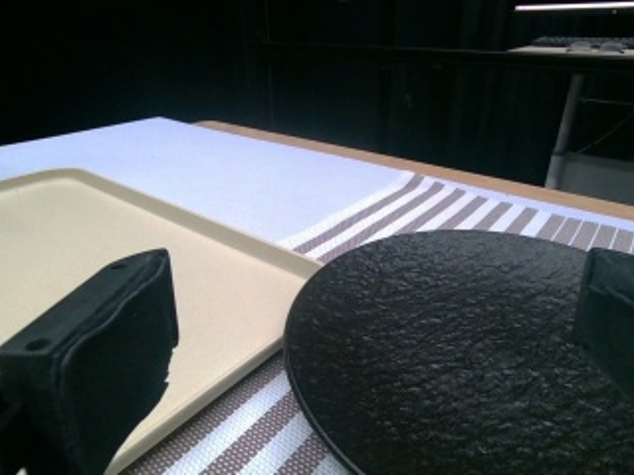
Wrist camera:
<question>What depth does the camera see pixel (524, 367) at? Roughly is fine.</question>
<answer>I'd estimate 199 mm.</answer>
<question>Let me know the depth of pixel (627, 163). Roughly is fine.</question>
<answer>Approximately 1336 mm.</answer>
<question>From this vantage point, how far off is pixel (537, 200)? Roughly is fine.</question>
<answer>The depth is 410 mm.</answer>
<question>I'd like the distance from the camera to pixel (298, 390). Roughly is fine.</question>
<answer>Approximately 168 mm.</answer>
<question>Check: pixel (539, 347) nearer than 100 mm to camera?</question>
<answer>No.</answer>
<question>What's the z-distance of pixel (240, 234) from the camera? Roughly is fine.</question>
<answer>317 mm or so.</answer>
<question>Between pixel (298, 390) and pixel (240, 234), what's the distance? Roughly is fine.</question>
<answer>Approximately 169 mm.</answer>
